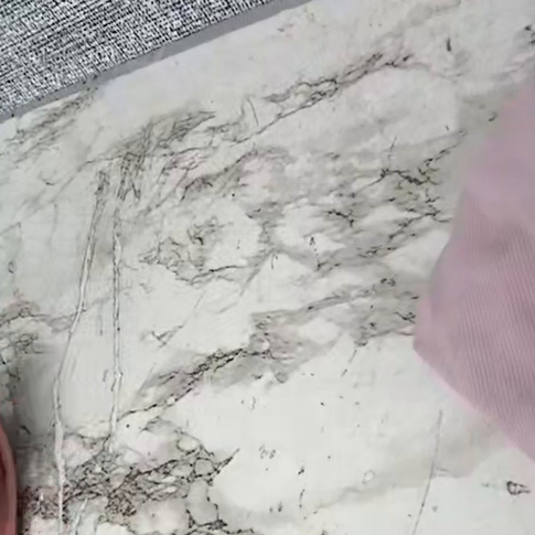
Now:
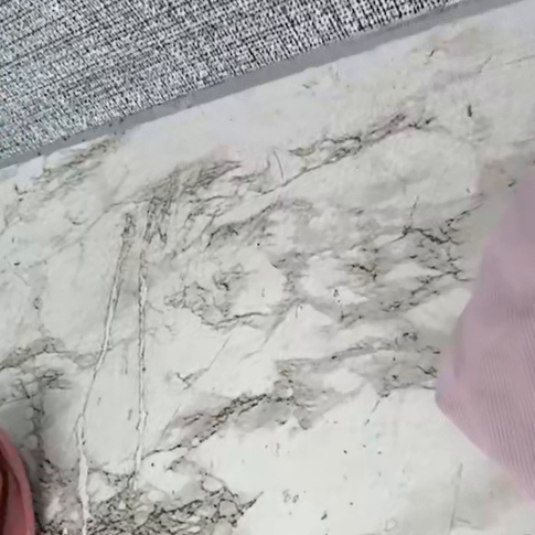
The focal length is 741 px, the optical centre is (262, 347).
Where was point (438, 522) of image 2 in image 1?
[417, 472]
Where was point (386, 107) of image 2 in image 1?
[363, 46]
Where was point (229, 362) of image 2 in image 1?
[205, 317]
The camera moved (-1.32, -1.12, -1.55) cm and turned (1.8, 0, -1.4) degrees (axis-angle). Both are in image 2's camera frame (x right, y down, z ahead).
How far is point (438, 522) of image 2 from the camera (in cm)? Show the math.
Match in image 1: (417, 472)
Lens distortion: small, but non-square pixels can throw off triangulation
Depth ≈ 32.4 cm
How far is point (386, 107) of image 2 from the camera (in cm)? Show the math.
Match in image 1: (363, 46)
Lens distortion: small, but non-square pixels can throw off triangulation
Depth ≈ 44.3 cm
